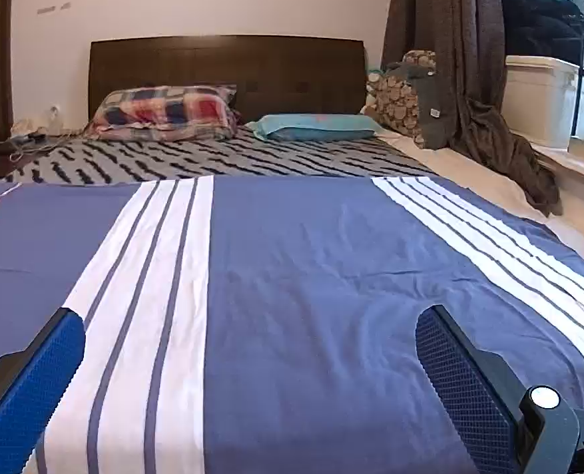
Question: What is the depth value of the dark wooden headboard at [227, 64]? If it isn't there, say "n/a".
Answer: About 1.97 meters

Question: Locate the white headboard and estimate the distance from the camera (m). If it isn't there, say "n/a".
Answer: n/a

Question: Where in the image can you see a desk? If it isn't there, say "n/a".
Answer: n/a

